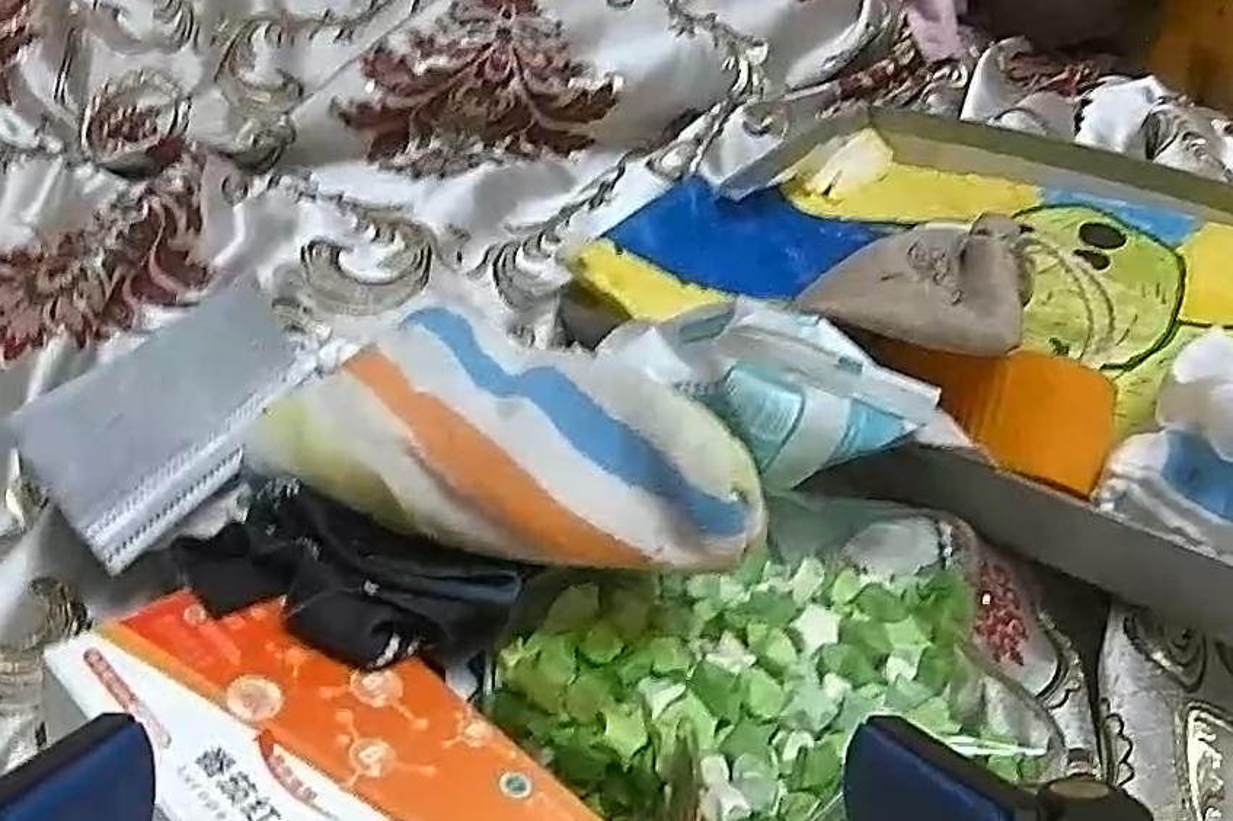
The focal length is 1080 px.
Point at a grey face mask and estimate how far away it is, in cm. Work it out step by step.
Location: (162, 444)
Opposite edges: (124, 353), (228, 483)
Size in the image = sqrt((228 - 124)^2 + (483 - 353)^2) = 166 px
Actual size: about 4.6 cm
Distance from the camera = focal length * actual size / size in the image = 1080 * 4.6 / 166 = 29.9 cm
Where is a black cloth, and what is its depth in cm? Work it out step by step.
Location: (344, 582)
Opposite edges: (211, 534), (501, 638)
Size in the image = sqrt((501 - 211)^2 + (638 - 534)^2) = 308 px
Actual size: about 7.9 cm
Distance from the camera = focal length * actual size / size in the image = 1080 * 7.9 / 308 = 27.7 cm
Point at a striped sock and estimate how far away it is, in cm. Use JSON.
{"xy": [518, 459], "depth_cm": 24.2}
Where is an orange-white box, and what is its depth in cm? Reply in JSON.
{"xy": [373, 794], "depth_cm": 22.0}
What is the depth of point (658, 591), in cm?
27.3
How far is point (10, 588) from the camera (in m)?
0.291
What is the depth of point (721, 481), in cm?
22.0
